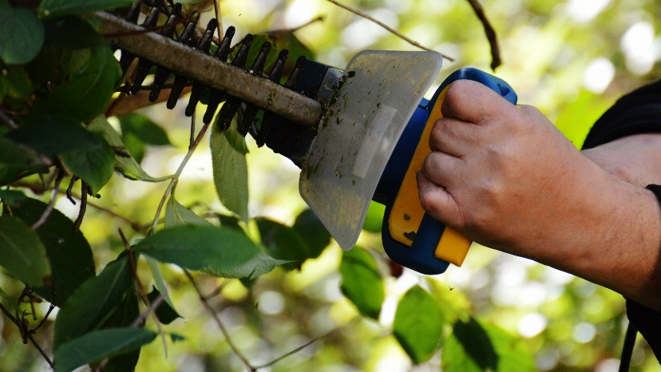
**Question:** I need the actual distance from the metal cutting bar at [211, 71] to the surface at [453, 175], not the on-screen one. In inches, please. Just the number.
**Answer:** 6.5

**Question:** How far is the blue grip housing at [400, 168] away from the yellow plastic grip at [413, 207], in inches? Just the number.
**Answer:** 1.1

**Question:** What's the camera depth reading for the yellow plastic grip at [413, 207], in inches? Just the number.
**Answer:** 26.8

